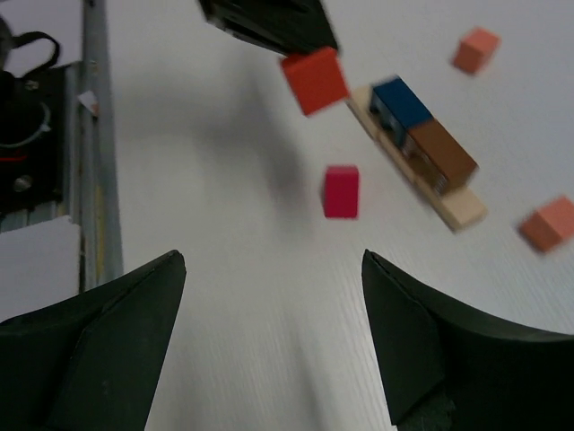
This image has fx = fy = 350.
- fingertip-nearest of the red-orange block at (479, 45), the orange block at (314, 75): orange block
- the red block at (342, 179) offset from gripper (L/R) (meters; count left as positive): -0.053
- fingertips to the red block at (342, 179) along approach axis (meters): 0.142
